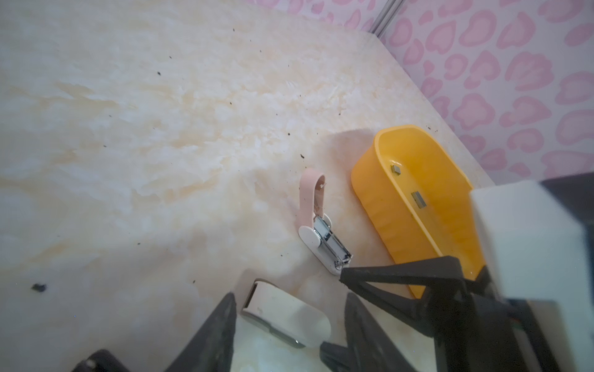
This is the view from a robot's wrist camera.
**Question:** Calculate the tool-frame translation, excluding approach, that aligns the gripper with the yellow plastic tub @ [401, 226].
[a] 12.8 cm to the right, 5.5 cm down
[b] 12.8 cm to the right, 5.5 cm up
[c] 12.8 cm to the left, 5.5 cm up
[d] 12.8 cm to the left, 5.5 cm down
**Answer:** [a] 12.8 cm to the right, 5.5 cm down

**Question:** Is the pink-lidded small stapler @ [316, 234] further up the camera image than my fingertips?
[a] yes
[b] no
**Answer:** [a] yes

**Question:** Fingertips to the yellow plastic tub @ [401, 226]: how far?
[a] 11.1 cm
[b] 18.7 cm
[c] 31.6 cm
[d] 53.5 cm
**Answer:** [b] 18.7 cm

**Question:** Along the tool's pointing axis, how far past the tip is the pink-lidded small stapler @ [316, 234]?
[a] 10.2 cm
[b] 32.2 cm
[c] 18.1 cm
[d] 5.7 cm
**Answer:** [a] 10.2 cm

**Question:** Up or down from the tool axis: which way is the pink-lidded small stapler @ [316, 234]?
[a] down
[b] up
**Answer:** [a] down

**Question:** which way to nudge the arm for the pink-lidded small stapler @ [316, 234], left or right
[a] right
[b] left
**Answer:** [a] right

